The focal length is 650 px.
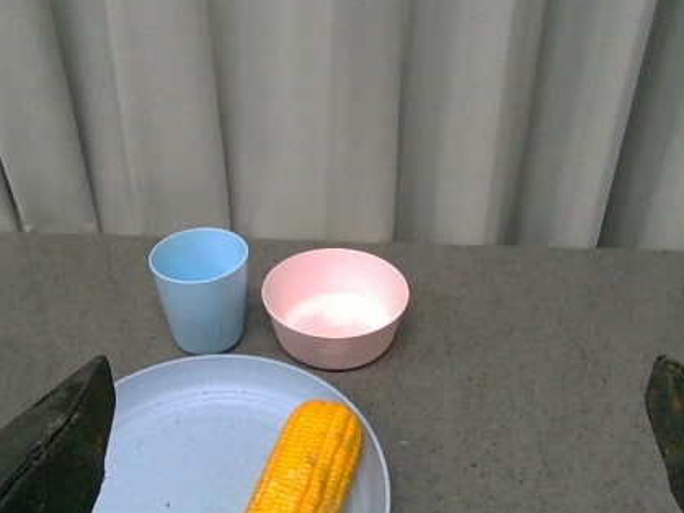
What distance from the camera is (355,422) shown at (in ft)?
1.384

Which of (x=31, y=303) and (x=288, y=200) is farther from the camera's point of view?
(x=288, y=200)

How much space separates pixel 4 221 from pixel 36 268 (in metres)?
0.100

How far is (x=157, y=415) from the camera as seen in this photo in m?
0.468

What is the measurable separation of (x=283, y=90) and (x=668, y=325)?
0.401 metres

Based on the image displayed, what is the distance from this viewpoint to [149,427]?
1.515 ft

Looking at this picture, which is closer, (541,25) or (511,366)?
(511,366)

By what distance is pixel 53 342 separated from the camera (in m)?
0.543

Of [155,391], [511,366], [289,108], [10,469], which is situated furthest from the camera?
[289,108]

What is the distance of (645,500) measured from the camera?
428 millimetres

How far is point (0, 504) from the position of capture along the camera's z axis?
0.228 ft

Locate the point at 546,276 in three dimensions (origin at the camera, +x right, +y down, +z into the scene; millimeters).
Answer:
(197, 19, 639)

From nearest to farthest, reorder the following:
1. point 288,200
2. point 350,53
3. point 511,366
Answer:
point 511,366, point 350,53, point 288,200

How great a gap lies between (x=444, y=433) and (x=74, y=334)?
31.9 centimetres

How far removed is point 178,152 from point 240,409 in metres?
0.274

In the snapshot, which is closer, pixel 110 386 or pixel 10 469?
pixel 10 469

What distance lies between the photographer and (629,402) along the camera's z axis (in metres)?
0.499

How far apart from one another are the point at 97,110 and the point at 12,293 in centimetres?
19.4

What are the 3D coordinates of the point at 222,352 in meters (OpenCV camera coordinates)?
(-0.099, 0.079, 0.539)

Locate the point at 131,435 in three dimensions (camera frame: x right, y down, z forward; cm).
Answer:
(-14.8, 12.5, 45.4)

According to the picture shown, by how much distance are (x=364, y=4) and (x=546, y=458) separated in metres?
0.385

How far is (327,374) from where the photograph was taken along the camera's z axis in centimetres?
51.8

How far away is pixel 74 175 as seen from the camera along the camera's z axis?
65.4cm
